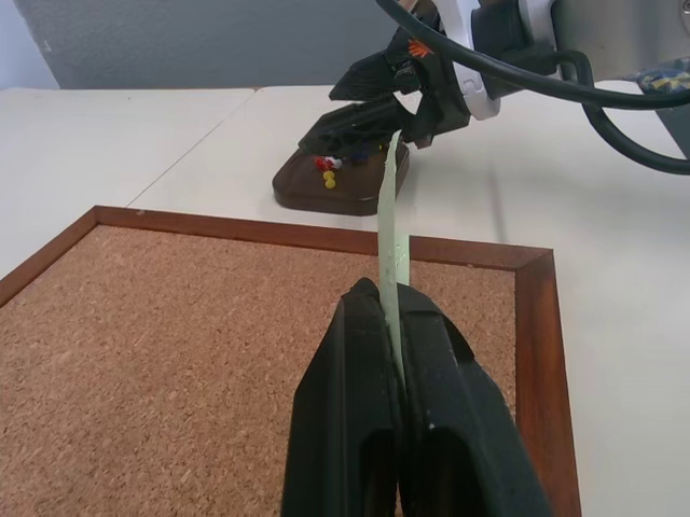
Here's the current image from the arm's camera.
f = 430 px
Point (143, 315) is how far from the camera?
21.1 centimeters
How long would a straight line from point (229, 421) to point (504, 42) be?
21.1 centimeters
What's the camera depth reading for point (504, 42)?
20.4 centimeters
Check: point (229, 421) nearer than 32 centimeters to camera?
yes
